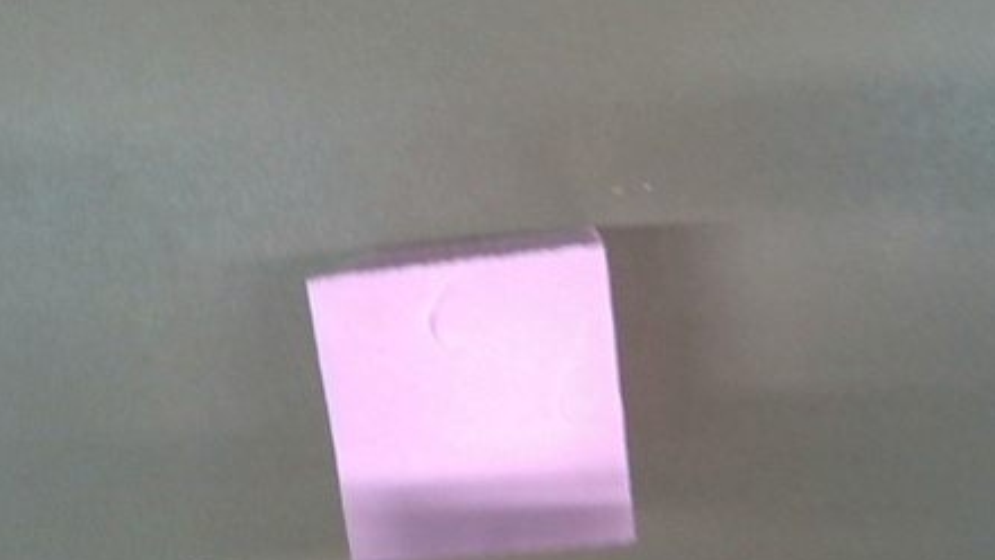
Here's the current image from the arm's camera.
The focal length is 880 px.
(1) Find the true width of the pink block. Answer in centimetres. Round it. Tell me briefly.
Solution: I'd say 6 centimeters.
